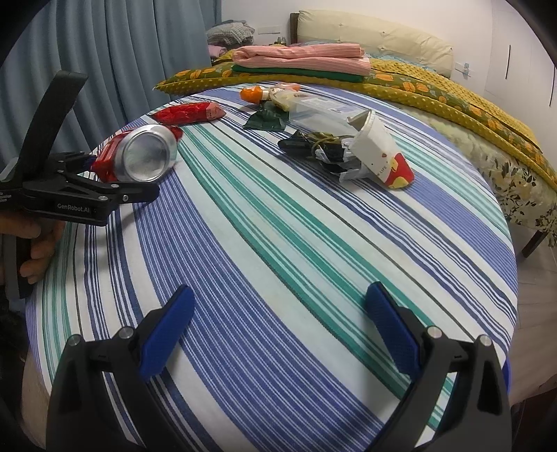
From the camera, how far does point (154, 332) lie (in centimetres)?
6.9

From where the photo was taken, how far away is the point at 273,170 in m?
0.188

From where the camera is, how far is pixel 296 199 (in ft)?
0.534

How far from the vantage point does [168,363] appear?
0.087 meters

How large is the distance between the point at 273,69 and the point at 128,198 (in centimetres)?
47.7

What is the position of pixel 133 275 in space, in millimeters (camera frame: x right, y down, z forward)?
(-99, 32, 120)

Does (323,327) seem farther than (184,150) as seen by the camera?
No

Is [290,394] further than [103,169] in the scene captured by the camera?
No

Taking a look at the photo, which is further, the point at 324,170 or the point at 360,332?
the point at 324,170

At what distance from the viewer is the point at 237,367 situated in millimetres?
89

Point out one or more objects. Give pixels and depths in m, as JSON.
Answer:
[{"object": "paper cup", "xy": [378, 150], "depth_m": 0.154}]

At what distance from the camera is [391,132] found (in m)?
0.251

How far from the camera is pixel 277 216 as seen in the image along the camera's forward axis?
0.498 ft

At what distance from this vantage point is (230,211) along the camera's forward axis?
15.6 cm

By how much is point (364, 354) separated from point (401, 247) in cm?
7.8

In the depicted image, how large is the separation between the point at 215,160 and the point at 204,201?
0.062 m

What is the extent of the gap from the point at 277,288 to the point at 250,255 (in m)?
0.028

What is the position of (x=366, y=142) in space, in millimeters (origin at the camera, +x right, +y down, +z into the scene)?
(71, -70, 152)
